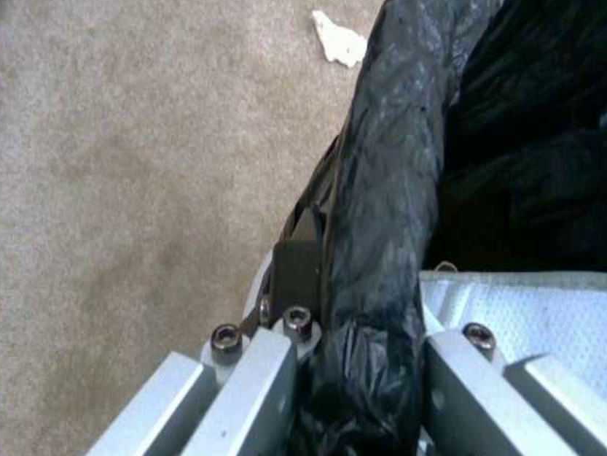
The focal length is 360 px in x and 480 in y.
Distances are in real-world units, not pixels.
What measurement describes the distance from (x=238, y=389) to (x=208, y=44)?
56.1 centimetres

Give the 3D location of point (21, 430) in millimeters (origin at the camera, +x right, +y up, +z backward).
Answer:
(-285, -153, -345)

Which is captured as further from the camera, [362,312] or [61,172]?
[61,172]

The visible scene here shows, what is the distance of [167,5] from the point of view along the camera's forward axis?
1.820ft

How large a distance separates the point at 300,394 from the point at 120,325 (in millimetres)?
383

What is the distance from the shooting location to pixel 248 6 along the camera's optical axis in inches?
24.11

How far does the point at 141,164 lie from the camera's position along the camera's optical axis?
467 mm

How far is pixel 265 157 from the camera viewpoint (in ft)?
1.759

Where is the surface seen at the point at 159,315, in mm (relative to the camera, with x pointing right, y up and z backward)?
(-173, -79, -421)

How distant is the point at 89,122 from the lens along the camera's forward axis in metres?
0.459

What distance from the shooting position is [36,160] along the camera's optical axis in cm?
42.3

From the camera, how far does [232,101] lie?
54.5 cm

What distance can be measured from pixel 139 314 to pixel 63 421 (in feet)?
0.356

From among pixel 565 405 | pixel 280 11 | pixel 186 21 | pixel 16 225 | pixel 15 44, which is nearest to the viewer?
pixel 565 405

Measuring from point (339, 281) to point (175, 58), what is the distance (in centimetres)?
52.9

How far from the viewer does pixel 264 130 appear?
550mm

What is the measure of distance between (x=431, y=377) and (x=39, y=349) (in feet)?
1.411

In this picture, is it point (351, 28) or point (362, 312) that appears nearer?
point (362, 312)

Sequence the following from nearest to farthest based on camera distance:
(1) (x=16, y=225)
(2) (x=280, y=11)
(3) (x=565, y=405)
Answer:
(3) (x=565, y=405) → (1) (x=16, y=225) → (2) (x=280, y=11)

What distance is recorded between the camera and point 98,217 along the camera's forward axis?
429 millimetres

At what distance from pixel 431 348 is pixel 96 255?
17.02 inches

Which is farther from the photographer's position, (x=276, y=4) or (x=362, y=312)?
(x=276, y=4)

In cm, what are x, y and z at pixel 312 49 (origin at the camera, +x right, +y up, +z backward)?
(1.5, 23.7, -63.3)
